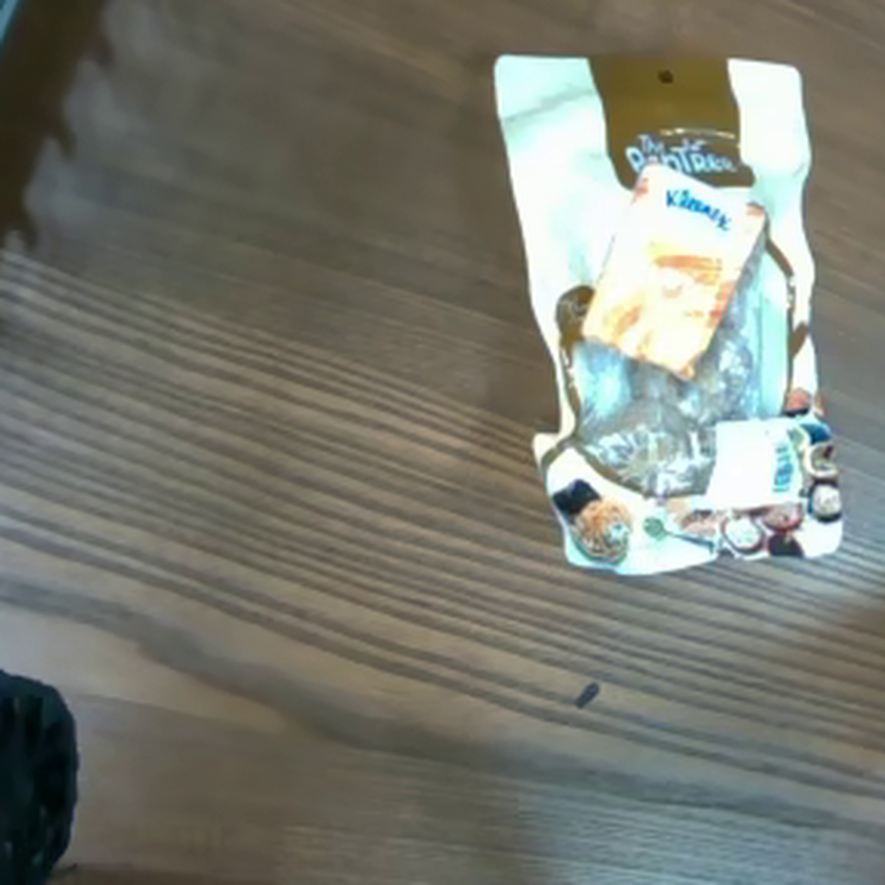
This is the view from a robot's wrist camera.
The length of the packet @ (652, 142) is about 22.1 cm.
